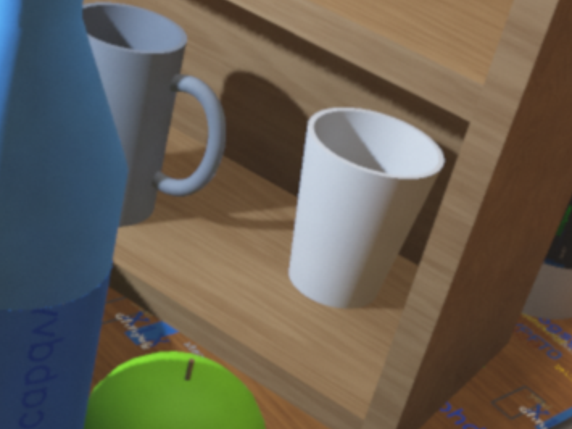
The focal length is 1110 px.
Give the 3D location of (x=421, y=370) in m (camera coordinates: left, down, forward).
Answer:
(-0.066, 0.076, 0.540)

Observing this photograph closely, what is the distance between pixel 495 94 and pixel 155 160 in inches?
9.88

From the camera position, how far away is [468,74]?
0.476 metres

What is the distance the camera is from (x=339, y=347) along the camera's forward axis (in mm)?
613

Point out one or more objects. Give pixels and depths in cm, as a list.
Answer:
- cup [356, 202]: 60.1 cm

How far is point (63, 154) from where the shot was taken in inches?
13.70

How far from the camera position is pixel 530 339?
698mm

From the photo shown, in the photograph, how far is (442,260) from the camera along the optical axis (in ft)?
1.666

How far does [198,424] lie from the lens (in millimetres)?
452

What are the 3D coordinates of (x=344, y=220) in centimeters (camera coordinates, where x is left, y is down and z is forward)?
(-3.2, 0.3, 61.0)

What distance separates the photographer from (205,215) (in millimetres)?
700

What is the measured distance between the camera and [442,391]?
0.599 meters

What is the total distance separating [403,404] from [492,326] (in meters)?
0.104

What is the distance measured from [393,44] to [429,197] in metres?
0.213
